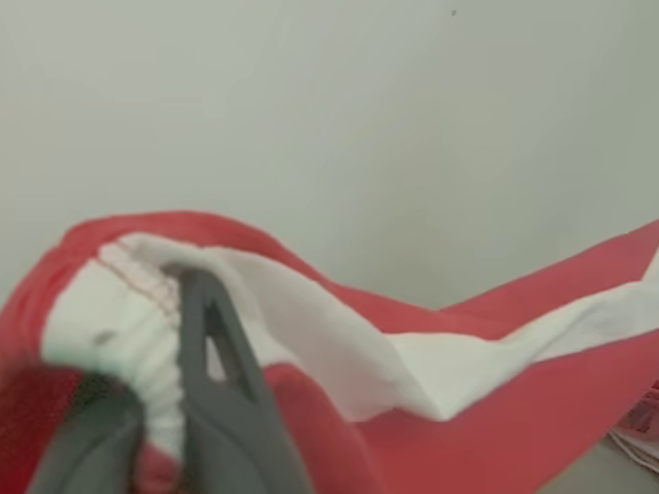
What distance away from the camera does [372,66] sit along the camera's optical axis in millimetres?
561

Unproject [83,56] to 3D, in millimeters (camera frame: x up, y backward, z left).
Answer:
(107, -379, 134)

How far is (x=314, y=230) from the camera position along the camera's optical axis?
59.5 centimetres

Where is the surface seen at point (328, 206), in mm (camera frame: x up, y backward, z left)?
(33, -595, 2)

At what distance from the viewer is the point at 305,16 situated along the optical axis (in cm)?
48.8

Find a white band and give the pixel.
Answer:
(444, 378)

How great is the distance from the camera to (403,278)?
0.729m

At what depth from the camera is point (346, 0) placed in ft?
1.677

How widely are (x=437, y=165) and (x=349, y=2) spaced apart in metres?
0.211

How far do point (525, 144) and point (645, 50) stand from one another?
7.75 inches

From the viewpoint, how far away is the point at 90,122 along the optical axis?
0.400 meters

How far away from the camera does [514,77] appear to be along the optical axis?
70.7cm

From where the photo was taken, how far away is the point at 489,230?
801 mm

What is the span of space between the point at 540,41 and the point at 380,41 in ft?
0.721
